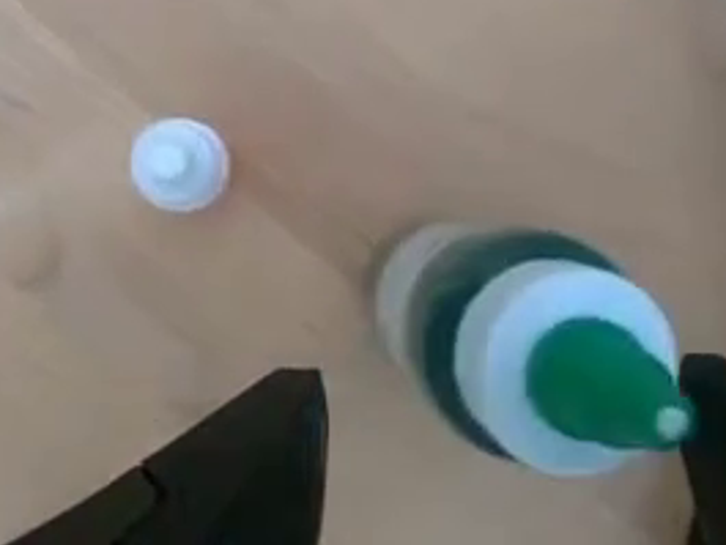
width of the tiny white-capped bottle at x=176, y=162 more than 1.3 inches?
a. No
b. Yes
a.
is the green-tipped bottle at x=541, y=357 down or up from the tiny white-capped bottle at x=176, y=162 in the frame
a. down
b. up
a.
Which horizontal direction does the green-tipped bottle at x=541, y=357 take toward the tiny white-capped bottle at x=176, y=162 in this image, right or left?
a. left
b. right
a.
